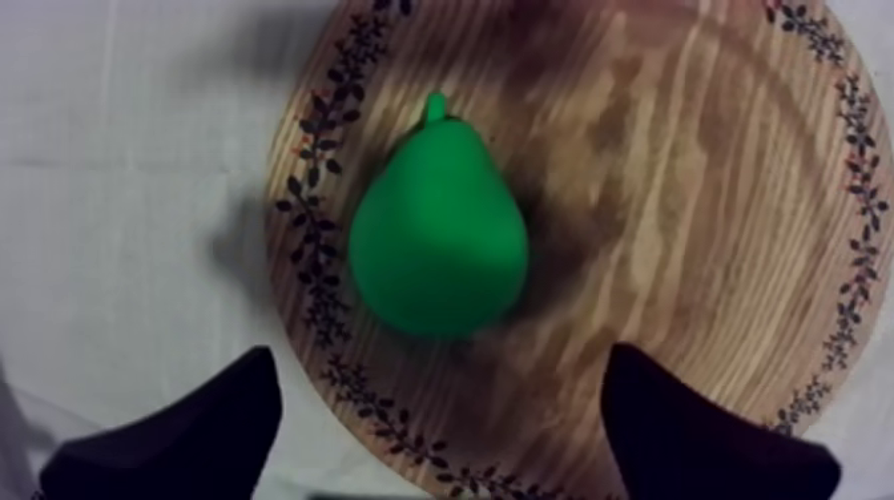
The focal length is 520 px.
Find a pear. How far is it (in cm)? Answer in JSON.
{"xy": [438, 232], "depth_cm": 16.7}
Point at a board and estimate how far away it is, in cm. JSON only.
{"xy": [692, 213], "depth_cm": 21.4}
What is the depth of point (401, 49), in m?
0.201
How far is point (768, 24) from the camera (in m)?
0.187
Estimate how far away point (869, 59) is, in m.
0.192
